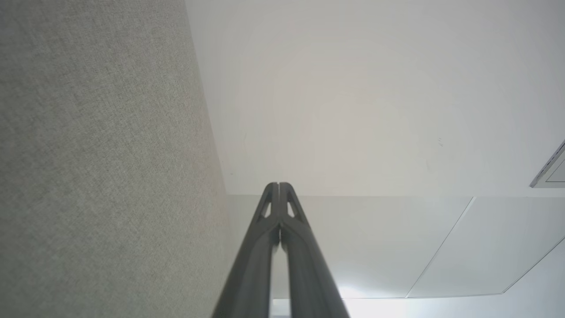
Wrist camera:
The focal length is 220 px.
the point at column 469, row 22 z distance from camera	0.38 m
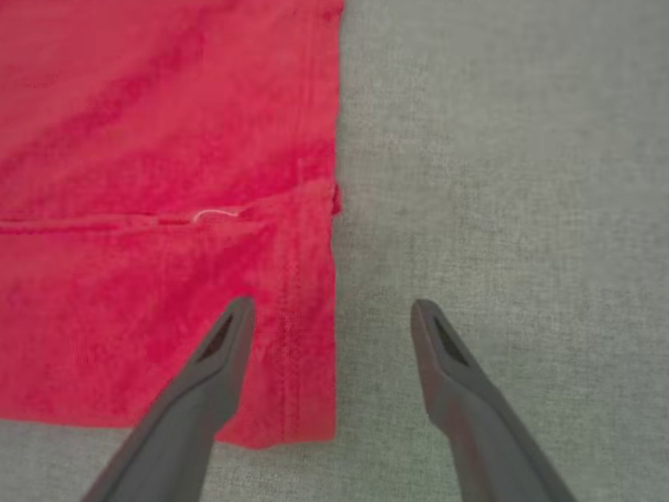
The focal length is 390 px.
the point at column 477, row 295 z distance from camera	0.16 m
